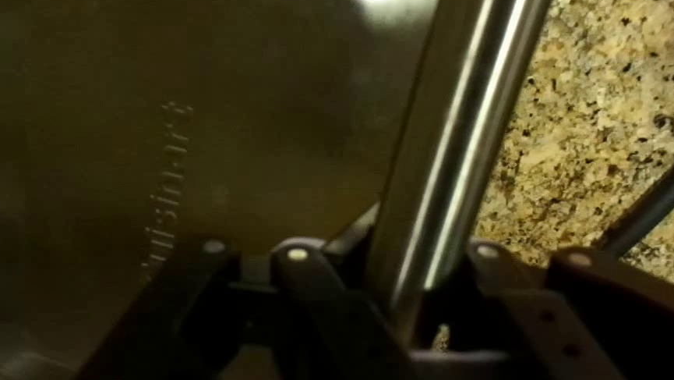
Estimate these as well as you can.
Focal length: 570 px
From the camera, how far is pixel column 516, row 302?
10.5 centimeters
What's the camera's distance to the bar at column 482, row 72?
11.1 centimeters
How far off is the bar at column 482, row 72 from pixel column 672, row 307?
5.6 centimeters
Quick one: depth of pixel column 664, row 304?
11.2 centimeters
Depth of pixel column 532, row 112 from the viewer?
48.9 centimeters
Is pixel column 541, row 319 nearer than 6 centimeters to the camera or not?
no
